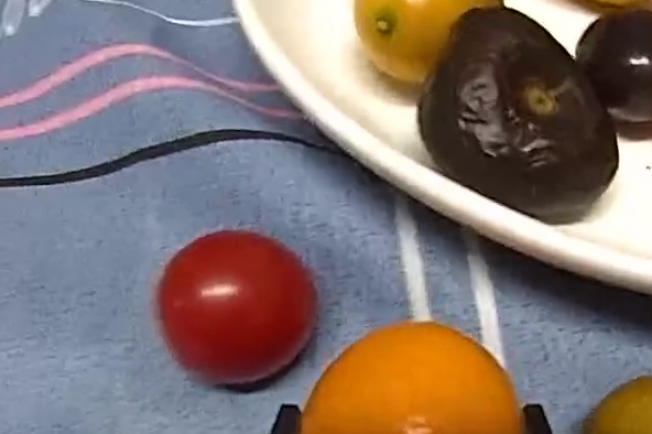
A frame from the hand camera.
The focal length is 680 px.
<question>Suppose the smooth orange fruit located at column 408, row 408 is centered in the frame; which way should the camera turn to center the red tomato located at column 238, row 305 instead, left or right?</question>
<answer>Left.</answer>
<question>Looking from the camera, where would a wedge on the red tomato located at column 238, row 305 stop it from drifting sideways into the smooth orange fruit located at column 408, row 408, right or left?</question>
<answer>Right.</answer>
